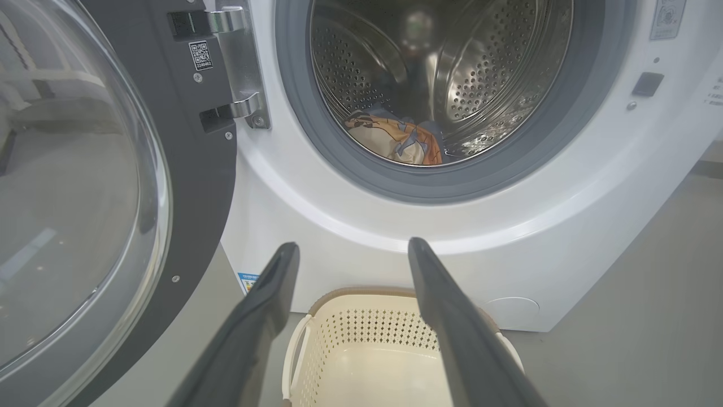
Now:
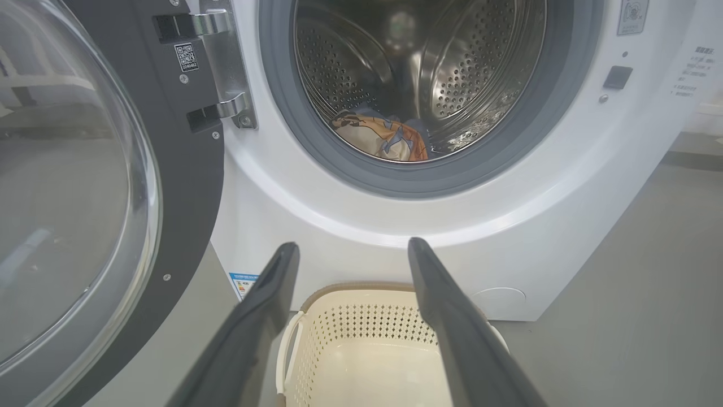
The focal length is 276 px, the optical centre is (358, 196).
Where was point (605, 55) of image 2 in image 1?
[635, 61]
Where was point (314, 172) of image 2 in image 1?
[326, 174]
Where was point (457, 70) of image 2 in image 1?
[474, 72]
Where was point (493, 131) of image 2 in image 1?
[513, 136]
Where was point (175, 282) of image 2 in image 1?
[184, 284]
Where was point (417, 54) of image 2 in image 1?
[433, 55]
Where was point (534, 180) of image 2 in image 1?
[555, 188]
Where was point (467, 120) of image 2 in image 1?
[483, 123]
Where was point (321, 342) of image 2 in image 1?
[328, 346]
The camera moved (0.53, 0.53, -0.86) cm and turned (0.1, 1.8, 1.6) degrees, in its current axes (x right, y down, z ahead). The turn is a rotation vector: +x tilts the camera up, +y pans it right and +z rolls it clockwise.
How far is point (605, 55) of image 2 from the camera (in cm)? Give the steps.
In image 1: (635, 61)
Lens distortion: too large to triangulate
Estimated depth ≈ 25.8 cm
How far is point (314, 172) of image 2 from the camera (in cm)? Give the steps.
In image 1: (326, 174)
Lens distortion: small
With the camera's turn undone = (326, 174) rotated by (-0.1, -1.8, -1.6) degrees = (317, 175)
Disparity in x = 317 − 314 = 3 px, too small to triangulate
Estimated depth ≈ 35.8 cm
